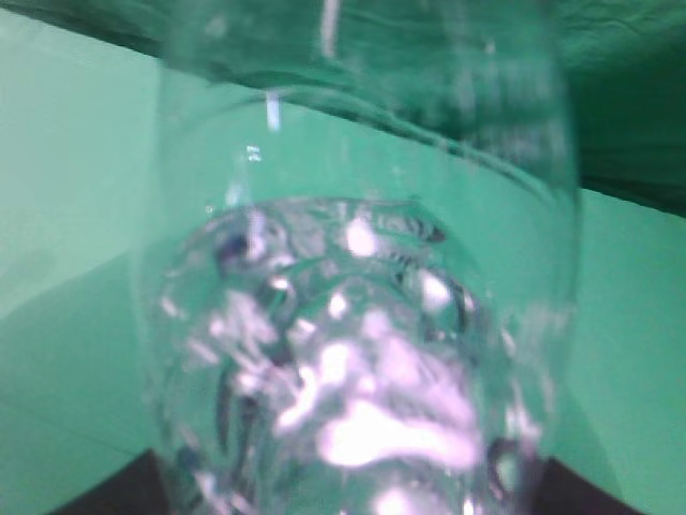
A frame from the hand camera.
Give the depth of pixel [547, 273] relative to the camera. [inches] Tell me briefly. Around 15.0 in.
what is distance of pixel [623, 97] to the camera
[inches] Tell me briefly. Estimated at 17.4 in.
Which is nearer to us in this shot, pixel [597, 252] or pixel [79, 381]? Tell me briefly. Closer: pixel [79, 381]
Camera distance of pixel [4, 337] (inches)? Tell me briefly. Roughly 11.9 in from the viewpoint.
